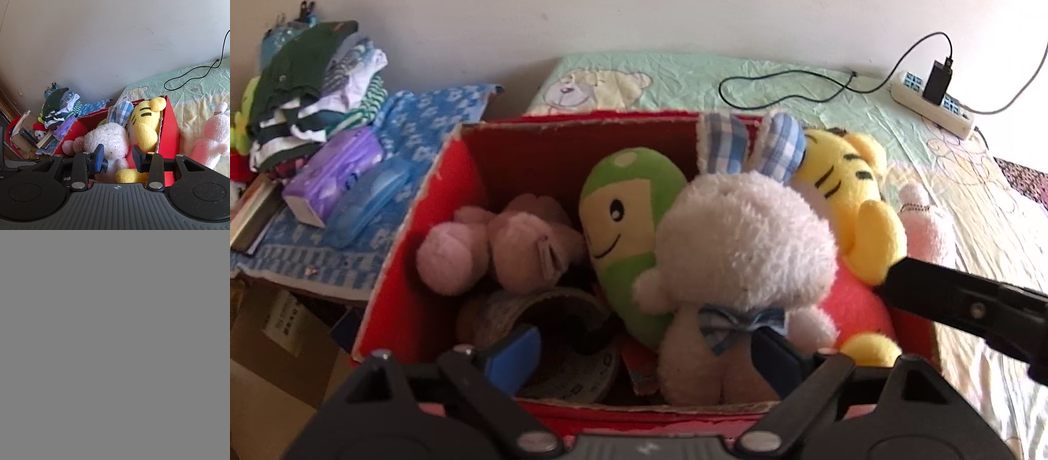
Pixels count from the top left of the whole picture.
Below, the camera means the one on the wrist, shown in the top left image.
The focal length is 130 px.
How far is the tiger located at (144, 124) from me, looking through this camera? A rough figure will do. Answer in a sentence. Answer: From the viewpoint of this photo, the tiger located at (144, 124) is 193 millimetres away.
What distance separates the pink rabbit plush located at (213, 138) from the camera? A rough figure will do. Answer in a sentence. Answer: The depth of the pink rabbit plush located at (213, 138) is 189 millimetres.
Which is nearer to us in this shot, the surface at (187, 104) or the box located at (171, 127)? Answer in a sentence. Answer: Of the surface at (187, 104) and the box located at (171, 127), the shallower in depth is the box located at (171, 127).
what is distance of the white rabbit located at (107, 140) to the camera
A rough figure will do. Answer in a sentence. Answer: Along the camera's viewing axis, the white rabbit located at (107, 140) is 200 millimetres out.
